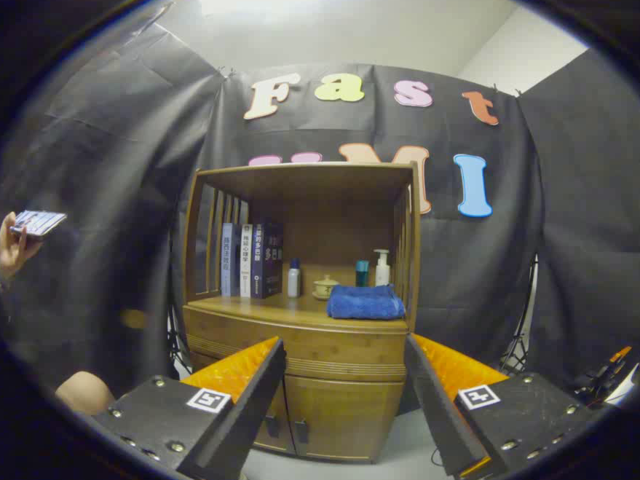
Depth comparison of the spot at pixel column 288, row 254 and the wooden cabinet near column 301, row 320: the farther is the spot at pixel column 288, row 254.
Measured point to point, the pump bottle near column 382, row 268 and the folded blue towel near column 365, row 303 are 23.8cm apart.
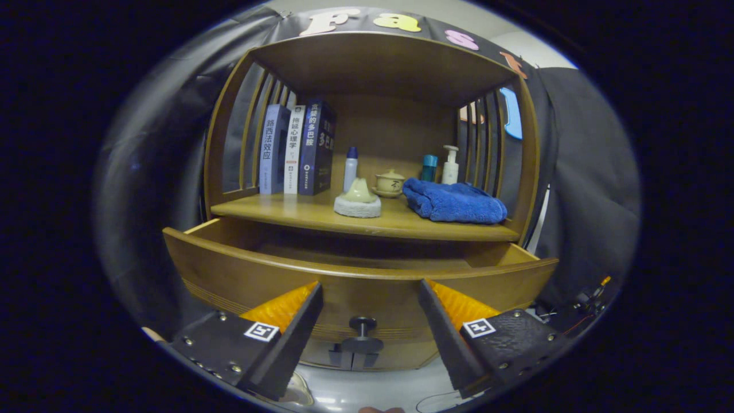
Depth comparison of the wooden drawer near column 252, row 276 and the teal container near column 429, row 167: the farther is the teal container.
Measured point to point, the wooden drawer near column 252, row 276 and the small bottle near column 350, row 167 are 39.2cm apart.
